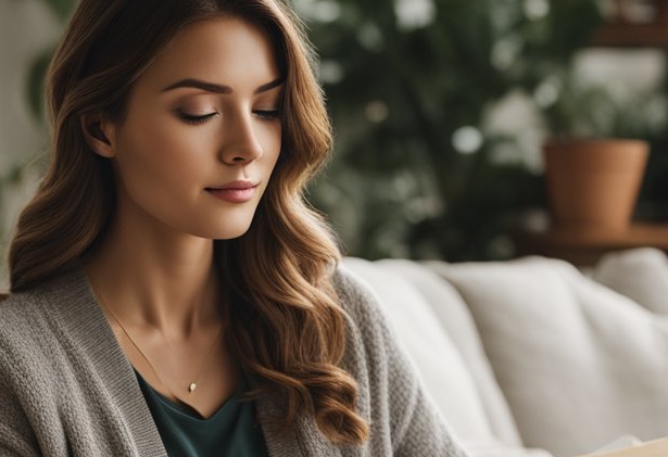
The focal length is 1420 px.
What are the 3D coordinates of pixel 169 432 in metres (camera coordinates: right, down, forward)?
(-0.17, 0.21, 1.44)

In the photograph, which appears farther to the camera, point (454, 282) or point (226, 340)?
point (454, 282)

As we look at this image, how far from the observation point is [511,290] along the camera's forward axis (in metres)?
2.30

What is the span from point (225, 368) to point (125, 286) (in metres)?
0.14

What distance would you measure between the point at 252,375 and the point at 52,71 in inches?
15.2

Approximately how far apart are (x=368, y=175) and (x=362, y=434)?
8.30 ft

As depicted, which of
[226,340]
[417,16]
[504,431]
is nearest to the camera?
[226,340]

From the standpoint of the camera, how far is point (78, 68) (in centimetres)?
144

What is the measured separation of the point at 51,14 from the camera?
4.40 metres

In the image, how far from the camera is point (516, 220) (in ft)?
12.0

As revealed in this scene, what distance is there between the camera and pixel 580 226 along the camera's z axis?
3.36 meters

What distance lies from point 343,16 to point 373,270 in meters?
1.76

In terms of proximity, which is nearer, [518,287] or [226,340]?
[226,340]

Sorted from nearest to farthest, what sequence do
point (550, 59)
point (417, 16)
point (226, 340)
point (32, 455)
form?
1. point (32, 455)
2. point (226, 340)
3. point (550, 59)
4. point (417, 16)

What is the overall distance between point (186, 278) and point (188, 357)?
9 cm

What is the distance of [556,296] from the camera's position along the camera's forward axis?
2.32 m

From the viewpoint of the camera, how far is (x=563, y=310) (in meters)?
2.30

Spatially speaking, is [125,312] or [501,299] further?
[501,299]

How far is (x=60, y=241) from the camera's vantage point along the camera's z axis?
149cm

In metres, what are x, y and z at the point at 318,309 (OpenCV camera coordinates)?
(-0.02, 0.09, 1.55)

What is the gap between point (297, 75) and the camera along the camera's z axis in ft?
4.83

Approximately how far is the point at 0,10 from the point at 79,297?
3.13 metres

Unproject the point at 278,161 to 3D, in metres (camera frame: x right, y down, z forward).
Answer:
(-0.06, -0.07, 1.53)
